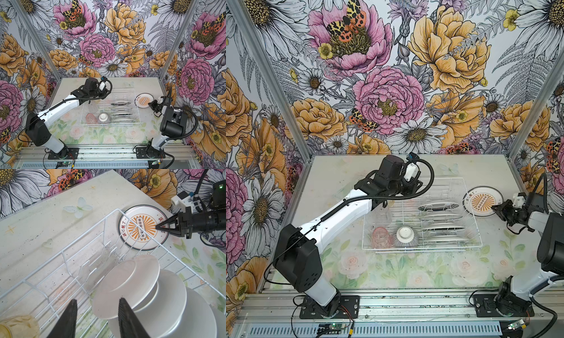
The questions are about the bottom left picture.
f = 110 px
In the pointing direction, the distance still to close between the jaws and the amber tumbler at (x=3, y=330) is 1.5 in.
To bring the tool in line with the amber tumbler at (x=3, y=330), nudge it left.
